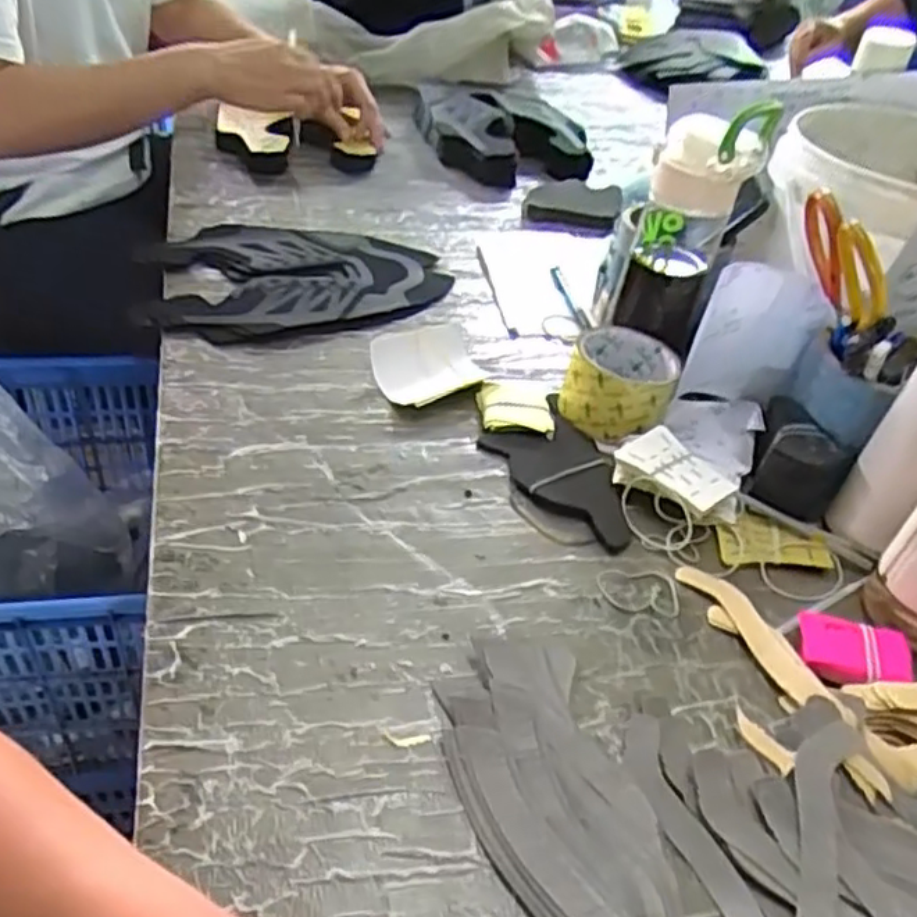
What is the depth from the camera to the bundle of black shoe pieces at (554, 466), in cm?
65.4
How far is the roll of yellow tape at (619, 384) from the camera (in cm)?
70.4
